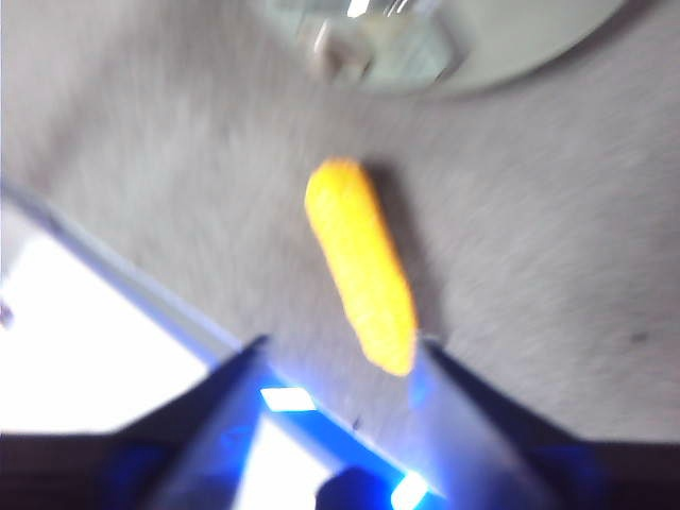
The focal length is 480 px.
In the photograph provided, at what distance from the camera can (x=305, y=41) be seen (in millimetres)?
249

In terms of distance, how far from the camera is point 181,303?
14.67 inches

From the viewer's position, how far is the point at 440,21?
217mm

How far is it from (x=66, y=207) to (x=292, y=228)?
0.806 feet

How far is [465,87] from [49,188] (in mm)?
402

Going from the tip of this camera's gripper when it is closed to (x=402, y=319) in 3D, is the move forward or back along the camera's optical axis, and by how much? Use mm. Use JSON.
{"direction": "forward", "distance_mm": 154}

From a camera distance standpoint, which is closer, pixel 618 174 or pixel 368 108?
pixel 618 174

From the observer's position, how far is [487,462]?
0.077 m

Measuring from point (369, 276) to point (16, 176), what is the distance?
414 millimetres

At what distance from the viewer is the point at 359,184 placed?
29.3 centimetres

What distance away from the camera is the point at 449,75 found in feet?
0.831

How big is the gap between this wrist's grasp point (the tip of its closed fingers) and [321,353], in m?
0.199

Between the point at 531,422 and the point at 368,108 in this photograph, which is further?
the point at 368,108

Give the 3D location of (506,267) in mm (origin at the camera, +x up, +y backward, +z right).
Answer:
(-8, -277, 91)

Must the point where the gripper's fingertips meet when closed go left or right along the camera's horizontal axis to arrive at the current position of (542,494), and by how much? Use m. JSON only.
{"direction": "right", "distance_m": 0.024}

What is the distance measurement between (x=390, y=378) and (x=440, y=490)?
0.652 feet

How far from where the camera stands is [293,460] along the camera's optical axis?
314mm

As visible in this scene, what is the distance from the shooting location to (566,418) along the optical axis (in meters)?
0.253

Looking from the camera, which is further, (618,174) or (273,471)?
(273,471)

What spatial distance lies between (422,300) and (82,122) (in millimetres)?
371

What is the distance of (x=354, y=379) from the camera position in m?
0.305

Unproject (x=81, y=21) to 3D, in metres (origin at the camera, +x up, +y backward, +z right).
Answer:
(0.235, -0.486, -0.271)

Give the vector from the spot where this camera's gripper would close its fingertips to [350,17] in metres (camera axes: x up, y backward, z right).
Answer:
(0.138, -0.097, 0.000)

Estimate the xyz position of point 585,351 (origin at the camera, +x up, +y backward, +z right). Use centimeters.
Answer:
(-5.2, -25.4, 12.5)

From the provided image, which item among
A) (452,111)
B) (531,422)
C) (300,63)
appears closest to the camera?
(531,422)

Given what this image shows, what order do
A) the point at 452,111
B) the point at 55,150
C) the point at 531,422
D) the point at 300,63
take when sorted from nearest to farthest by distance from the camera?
the point at 531,422 < the point at 452,111 < the point at 300,63 < the point at 55,150

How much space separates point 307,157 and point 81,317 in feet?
0.812
